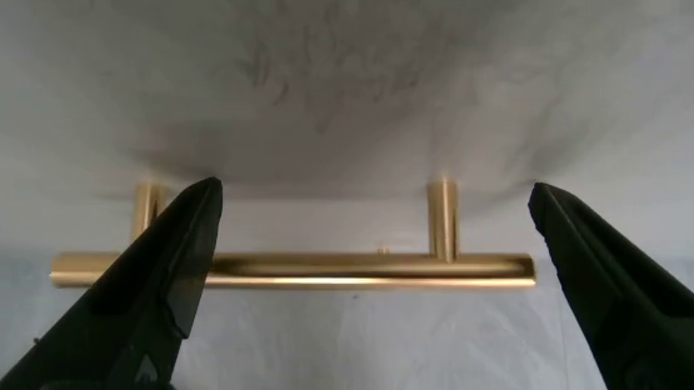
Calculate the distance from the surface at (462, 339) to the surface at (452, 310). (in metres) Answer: about 0.035 metres
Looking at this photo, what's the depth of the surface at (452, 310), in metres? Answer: about 0.498 metres
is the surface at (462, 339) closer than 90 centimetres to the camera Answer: yes
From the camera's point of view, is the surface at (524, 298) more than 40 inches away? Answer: no
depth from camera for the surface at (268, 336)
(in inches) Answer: about 19.2 inches
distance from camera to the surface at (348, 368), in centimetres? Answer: about 47.9 centimetres
